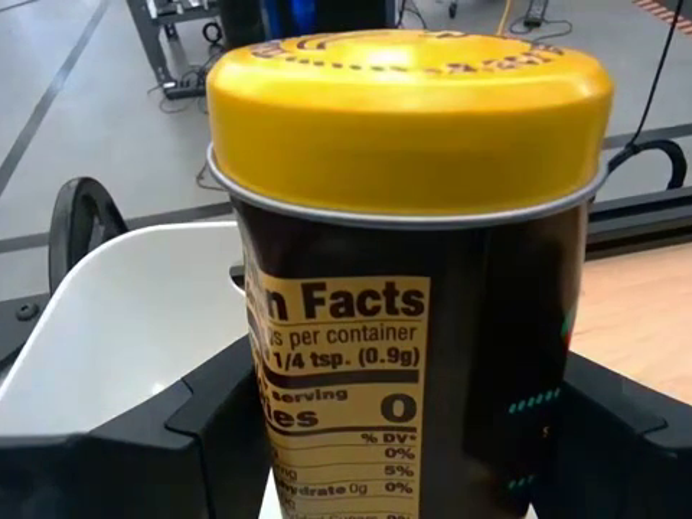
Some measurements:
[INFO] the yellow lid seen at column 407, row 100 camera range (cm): 5
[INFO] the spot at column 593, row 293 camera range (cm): 21
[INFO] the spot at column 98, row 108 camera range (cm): 221
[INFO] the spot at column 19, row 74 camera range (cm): 256
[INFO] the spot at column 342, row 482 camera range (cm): 7
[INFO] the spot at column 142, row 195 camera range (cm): 170
